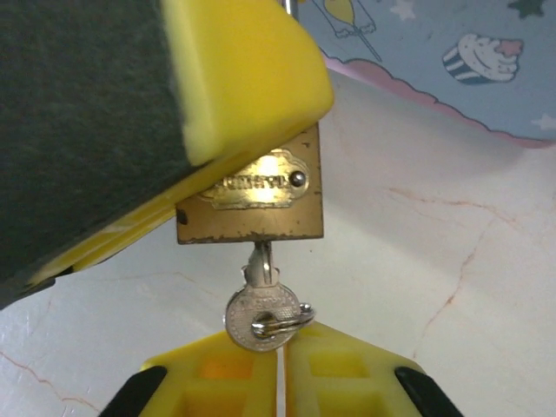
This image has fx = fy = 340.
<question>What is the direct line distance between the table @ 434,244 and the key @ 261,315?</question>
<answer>8.1 cm</answer>
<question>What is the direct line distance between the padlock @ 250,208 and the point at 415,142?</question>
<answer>8.7 cm</answer>
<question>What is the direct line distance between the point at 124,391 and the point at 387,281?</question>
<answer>9.4 cm</answer>
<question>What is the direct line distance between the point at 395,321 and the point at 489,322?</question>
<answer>3.1 cm</answer>
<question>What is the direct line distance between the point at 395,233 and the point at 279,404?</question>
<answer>7.6 cm</answer>
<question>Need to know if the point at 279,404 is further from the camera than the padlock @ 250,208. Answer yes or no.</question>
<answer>Yes</answer>
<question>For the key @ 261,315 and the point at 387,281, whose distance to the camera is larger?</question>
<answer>The point at 387,281</answer>
